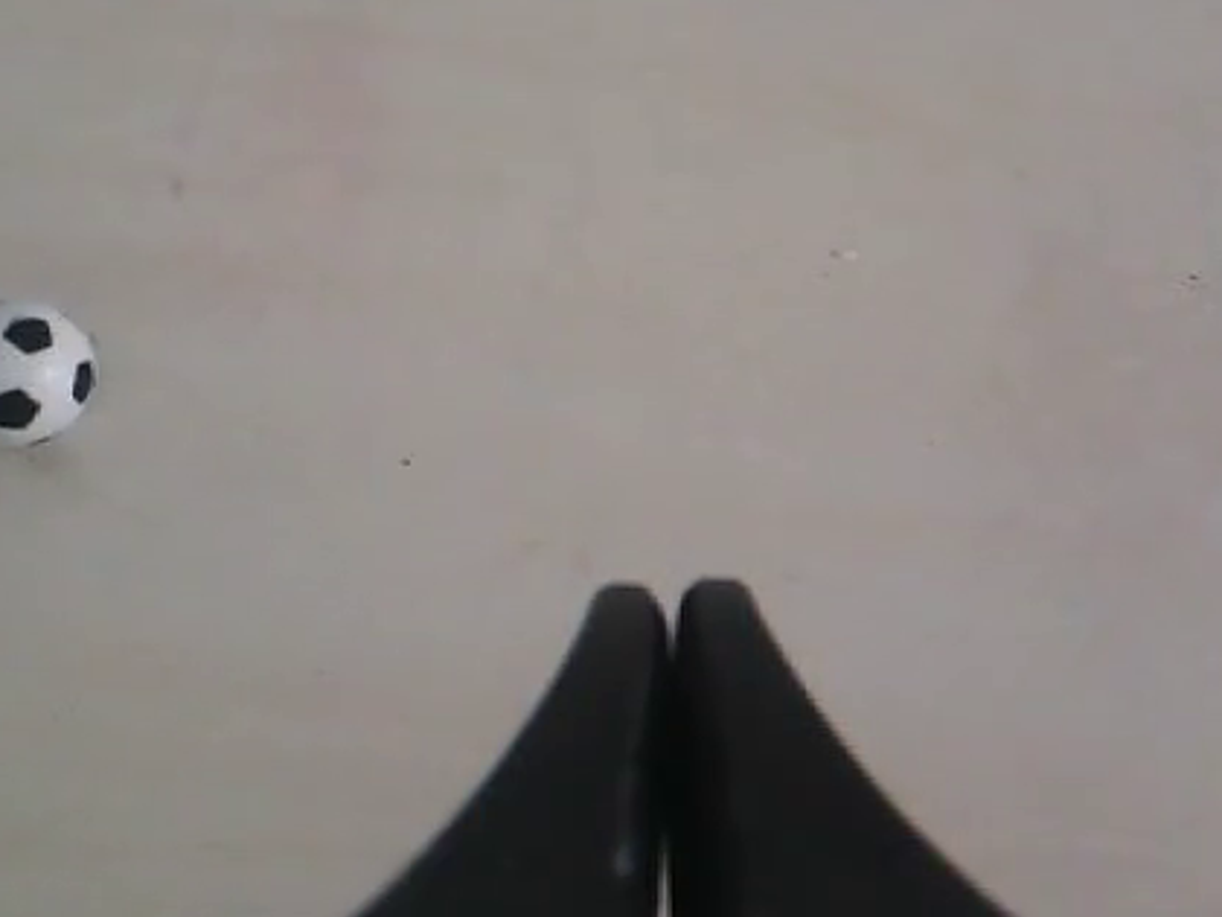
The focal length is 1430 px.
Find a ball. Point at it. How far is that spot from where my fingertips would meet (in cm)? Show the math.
Where the fingertips would meet: at (679, 689), depth ≈ 12.0 cm
Ball: at (16, 376), depth ≈ 33.0 cm
Ahead = object depth − fingertip depth = 33.0 − 12.0 = 21.0 cm
Right of the fingertips ≈ -15.2 cm
Down from the fingertips ≈ -1.6 cm
Straight-line distance = √(ahead² + right² + down²) = √(21.0² + (-15.2)² + (-1.6)²) = 26.0 cm
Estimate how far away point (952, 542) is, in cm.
36.8
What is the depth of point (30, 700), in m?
0.326
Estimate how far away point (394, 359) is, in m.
0.376
